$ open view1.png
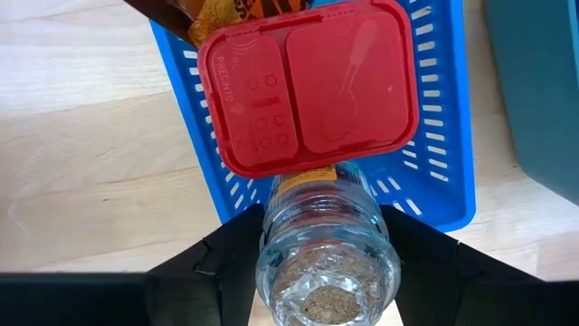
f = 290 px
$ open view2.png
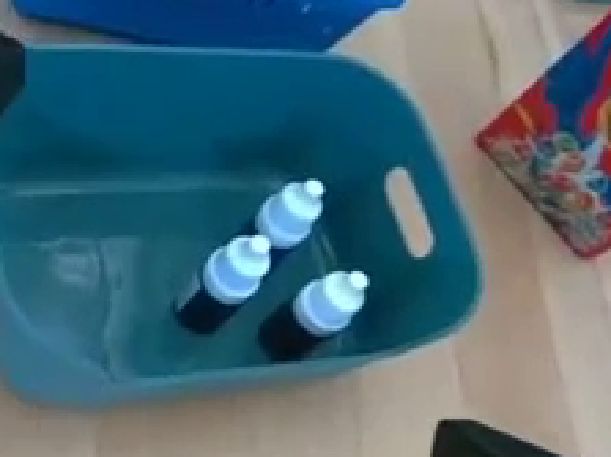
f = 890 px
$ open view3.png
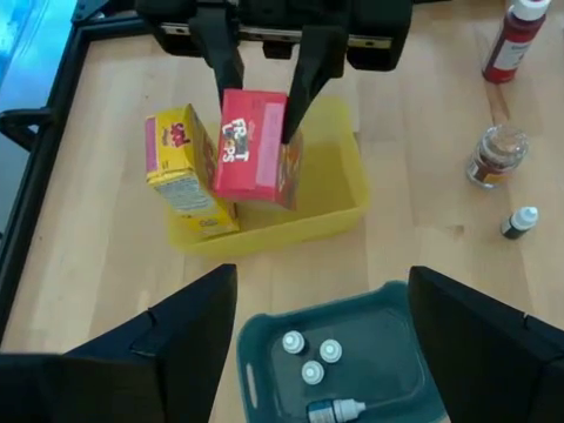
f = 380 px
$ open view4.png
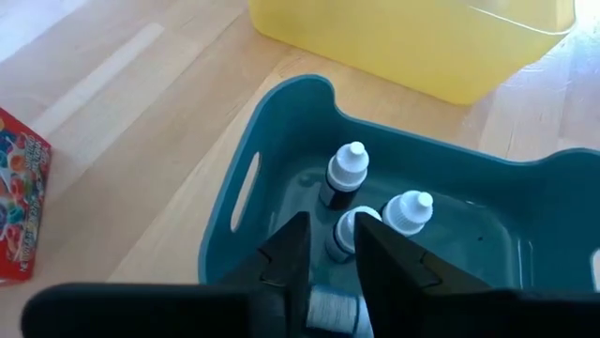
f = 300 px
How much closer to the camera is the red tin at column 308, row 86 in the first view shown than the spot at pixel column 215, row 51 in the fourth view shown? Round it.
12 centimeters

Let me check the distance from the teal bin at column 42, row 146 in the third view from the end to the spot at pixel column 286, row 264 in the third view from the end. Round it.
about 10 centimeters

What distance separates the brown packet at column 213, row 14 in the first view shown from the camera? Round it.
about 8 centimeters

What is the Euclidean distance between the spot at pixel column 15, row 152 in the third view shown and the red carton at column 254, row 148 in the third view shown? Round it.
about 187 centimeters

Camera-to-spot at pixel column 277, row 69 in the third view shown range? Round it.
about 48 centimeters

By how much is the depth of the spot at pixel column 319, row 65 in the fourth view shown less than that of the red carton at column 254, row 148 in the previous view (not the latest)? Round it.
4 centimeters

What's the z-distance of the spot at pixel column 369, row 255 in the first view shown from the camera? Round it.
about 7 centimeters

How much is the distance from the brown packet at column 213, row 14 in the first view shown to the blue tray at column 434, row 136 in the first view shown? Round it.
about 11 centimeters

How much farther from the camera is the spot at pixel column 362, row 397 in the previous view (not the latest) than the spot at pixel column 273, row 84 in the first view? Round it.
24 centimeters

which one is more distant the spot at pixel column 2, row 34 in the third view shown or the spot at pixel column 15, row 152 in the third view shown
the spot at pixel column 2, row 34 in the third view shown

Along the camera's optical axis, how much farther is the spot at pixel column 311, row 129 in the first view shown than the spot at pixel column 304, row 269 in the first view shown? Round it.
about 2 centimeters

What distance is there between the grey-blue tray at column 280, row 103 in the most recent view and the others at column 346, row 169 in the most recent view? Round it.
about 4 centimeters

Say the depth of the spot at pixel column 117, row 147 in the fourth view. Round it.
about 17 centimeters

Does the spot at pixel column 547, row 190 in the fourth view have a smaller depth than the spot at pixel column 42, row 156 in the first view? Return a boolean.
true

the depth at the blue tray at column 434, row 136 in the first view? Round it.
about 14 centimeters

